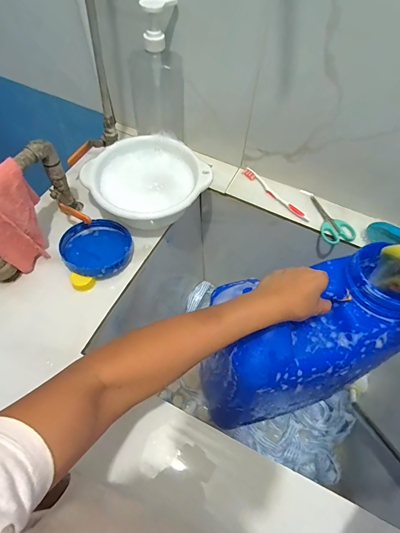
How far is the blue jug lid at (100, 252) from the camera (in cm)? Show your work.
Opposite edges: (58, 249), (133, 249)
True span ~ 13.4 cm
Apparent span = 133 - 58 = 75 px
Focal length ~ 320 px
Distance = focal length * true span / apparent span = 320 * 13.4 / 75 = 57.2 cm
